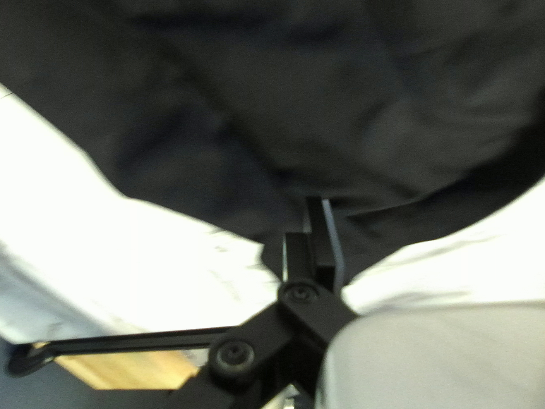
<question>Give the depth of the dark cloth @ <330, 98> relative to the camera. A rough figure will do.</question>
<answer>Roughly 23 cm from the viewpoint.</answer>
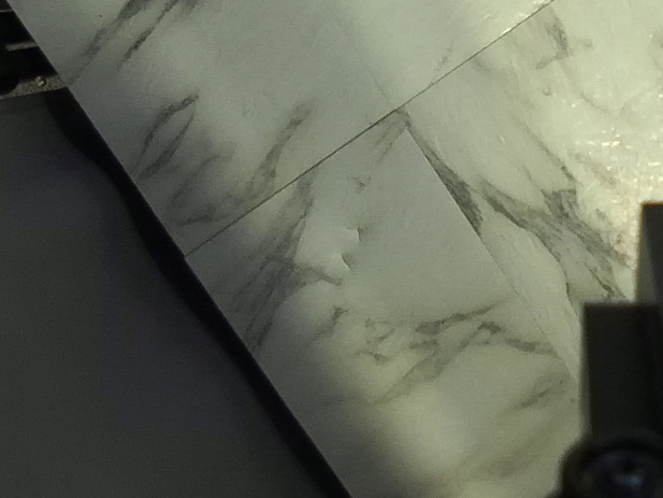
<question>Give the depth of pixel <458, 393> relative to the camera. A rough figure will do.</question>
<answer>Roughly 64 cm from the viewpoint.</answer>
